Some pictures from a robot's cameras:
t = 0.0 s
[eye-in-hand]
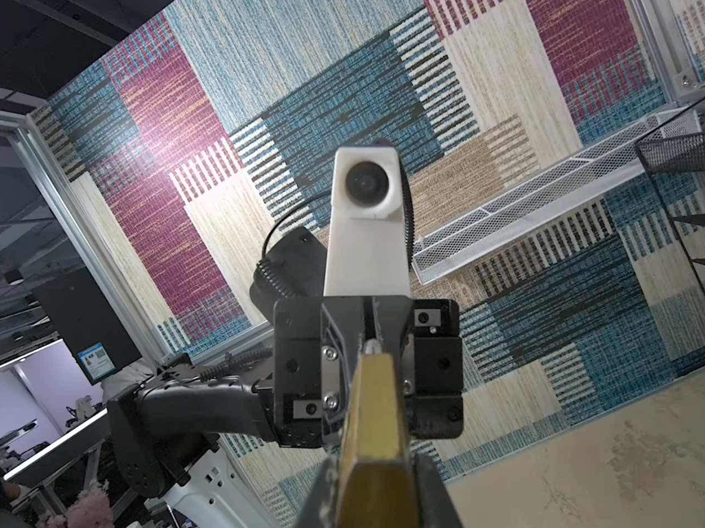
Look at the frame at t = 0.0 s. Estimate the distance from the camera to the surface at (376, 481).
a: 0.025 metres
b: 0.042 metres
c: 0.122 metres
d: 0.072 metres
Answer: d
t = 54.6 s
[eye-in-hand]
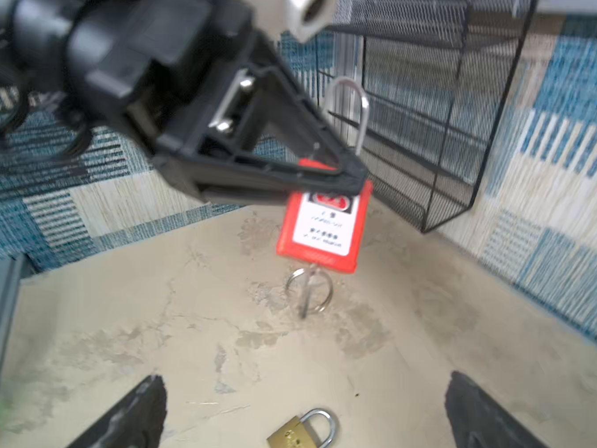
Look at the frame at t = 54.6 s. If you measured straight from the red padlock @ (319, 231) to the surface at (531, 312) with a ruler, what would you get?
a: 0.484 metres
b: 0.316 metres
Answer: a
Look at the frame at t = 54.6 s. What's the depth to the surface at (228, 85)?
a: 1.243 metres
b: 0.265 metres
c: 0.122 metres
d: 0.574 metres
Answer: c
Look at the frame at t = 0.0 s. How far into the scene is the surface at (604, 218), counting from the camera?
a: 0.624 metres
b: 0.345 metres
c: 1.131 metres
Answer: a
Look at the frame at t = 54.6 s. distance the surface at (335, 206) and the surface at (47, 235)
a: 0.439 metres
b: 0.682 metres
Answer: b
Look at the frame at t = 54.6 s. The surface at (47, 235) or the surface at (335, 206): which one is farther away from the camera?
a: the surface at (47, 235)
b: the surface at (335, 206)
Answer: a
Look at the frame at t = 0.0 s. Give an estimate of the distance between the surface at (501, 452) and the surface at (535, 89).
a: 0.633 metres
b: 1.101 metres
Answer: a
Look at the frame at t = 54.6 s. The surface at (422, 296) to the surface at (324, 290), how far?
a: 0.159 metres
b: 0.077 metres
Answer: a
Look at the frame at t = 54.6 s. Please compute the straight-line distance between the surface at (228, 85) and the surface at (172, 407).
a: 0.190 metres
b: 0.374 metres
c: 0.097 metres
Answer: b
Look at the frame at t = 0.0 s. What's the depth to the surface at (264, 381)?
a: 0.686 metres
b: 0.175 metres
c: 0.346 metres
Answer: c
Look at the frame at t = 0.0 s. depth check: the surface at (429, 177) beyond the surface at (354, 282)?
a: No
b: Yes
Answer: b
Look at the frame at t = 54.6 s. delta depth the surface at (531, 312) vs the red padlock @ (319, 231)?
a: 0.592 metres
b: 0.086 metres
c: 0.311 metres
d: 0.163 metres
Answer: c
